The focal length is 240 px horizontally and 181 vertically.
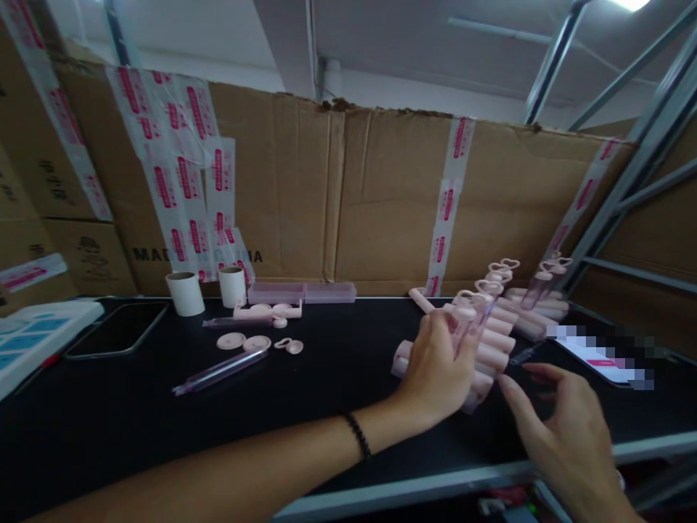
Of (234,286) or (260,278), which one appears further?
(260,278)

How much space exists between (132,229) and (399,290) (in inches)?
22.58

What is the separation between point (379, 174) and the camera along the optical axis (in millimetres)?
457

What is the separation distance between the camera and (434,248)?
551 mm

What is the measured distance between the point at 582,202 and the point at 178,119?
2.757 ft

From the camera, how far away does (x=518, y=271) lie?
61.9 cm

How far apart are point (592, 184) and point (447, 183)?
360 millimetres

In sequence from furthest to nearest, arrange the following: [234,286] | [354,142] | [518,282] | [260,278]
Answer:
[518,282]
[260,278]
[234,286]
[354,142]

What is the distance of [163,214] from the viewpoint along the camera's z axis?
1.464 ft

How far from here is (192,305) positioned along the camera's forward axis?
0.45m

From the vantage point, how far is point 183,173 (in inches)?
16.37

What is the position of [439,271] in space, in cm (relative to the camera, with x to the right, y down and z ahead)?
(23.0, 3.5, 58.6)

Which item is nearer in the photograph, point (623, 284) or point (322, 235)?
point (322, 235)

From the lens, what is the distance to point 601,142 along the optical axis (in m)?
0.46

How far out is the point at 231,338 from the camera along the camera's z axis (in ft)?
1.26

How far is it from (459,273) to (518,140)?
384 mm

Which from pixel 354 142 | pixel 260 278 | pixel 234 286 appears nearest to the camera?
pixel 354 142

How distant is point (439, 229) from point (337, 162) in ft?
0.93

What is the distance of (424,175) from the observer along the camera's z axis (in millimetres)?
468

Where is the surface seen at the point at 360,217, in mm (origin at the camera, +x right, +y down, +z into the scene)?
(27, -120, 497)

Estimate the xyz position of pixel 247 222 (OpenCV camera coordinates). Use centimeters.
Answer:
(-19.3, -10.0, 46.9)

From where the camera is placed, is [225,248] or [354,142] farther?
[225,248]

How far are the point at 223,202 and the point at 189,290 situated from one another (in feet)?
0.73
